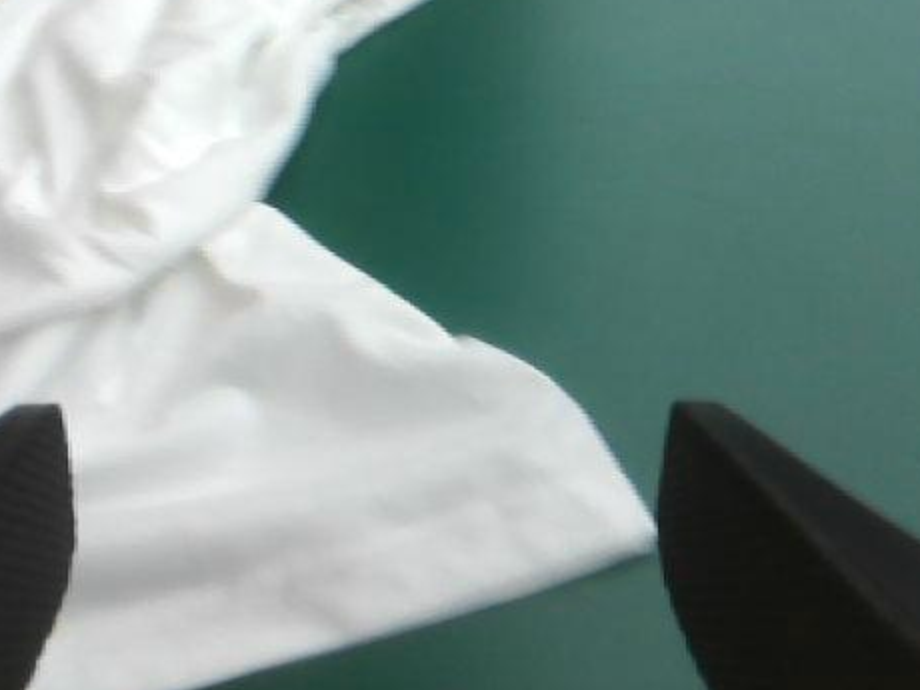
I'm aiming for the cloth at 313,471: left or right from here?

Left, that's it.

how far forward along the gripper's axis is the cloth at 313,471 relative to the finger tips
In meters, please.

0.128 m or so.

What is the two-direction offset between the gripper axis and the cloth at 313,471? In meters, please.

It's 0.014 m left and 0.092 m down.

